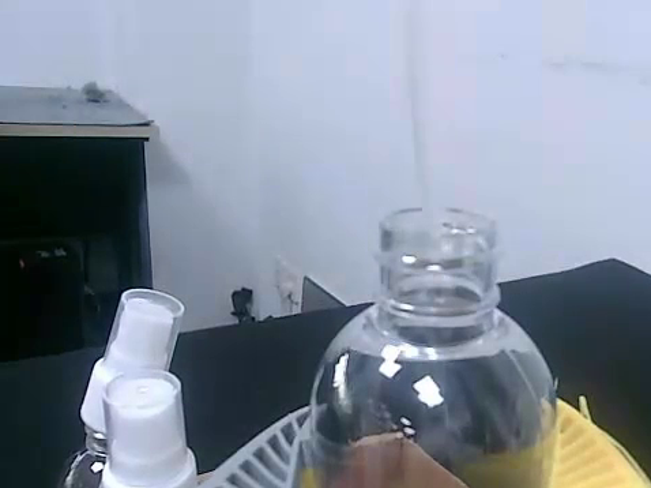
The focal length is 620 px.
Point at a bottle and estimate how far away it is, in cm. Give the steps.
Location: (428, 451)
Edge pixels: (313, 424), (554, 432)
Apparent size = √((554 − 313)² + (432 − 424)²) = 241 px
Physical size ≈ 4.2 cm
Depth = focal length × physical size ÷ apparent size = 620 × 4.2 ÷ 241 = 10.8 cm
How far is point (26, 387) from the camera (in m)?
0.405
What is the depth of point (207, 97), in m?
1.572
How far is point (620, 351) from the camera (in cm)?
56.7
